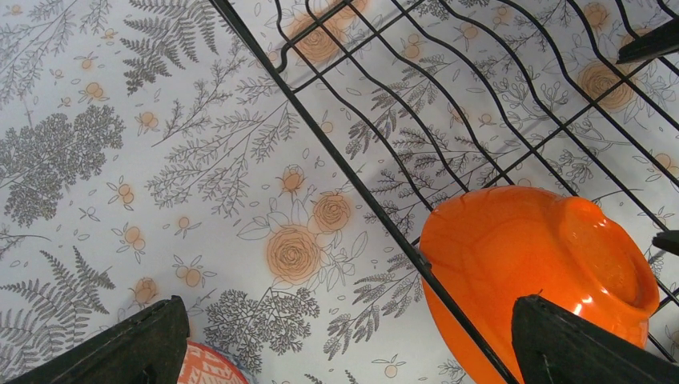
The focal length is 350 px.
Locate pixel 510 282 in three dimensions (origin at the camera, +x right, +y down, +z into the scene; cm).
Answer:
(6.9, 3.8, 14.1)

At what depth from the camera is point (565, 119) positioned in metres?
0.249

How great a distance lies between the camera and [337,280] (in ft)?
0.808

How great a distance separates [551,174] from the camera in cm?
24.3

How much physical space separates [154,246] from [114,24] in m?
0.199

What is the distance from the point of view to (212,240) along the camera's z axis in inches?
10.23

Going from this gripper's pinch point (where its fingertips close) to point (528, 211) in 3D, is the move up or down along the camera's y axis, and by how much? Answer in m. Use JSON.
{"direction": "up", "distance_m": 0.025}

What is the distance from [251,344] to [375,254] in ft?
0.357

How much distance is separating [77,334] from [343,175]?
0.233 metres

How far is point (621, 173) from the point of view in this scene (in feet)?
0.784

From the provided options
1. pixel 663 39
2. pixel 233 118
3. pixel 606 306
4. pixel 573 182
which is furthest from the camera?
pixel 233 118

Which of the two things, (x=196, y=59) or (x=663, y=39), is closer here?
(x=663, y=39)

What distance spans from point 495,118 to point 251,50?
19.7cm

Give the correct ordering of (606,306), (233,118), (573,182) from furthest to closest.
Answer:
(233,118) > (573,182) > (606,306)

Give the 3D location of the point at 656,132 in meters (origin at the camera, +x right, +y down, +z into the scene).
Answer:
(0.222, -0.041, 0.241)

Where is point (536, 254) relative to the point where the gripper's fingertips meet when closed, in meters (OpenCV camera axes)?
(0.078, -0.008, 0.045)

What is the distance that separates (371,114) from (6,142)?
0.309m

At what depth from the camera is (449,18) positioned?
0.270m

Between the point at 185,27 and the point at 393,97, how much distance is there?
187mm

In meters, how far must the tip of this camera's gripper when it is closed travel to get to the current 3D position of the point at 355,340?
0.159

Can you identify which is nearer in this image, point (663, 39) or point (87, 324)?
point (663, 39)

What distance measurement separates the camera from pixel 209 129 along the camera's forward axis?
0.275 metres

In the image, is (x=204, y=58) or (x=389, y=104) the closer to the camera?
(x=389, y=104)

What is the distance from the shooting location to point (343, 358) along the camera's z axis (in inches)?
9.34

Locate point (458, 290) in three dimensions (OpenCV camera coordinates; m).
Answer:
(0.052, 0.045, 0.154)

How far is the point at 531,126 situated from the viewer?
0.821 ft

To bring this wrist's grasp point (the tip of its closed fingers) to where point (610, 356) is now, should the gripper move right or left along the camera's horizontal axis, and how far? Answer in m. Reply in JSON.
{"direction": "right", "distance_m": 0.045}
